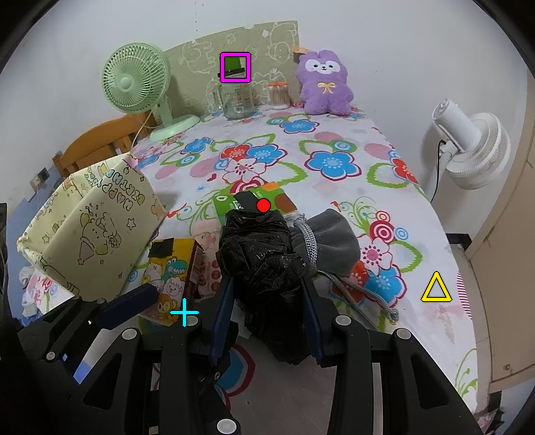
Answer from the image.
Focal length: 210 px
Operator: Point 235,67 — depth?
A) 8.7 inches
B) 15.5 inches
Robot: B
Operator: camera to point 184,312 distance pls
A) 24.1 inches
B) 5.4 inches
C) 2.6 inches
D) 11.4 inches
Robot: B
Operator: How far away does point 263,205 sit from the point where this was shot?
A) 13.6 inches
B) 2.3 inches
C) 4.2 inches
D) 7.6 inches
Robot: D
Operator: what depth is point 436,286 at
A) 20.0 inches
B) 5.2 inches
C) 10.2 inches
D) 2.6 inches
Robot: B
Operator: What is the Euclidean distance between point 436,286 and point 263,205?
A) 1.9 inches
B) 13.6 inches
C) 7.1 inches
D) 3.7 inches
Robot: C
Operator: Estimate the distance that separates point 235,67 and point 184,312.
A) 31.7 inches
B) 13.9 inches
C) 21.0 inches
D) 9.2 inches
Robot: C
